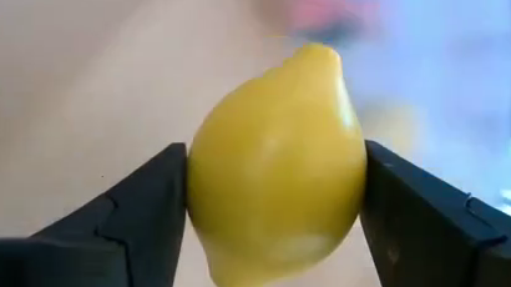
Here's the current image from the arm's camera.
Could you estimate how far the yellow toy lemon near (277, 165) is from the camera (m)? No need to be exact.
approx. 0.08m
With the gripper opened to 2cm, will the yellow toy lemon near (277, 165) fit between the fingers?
no
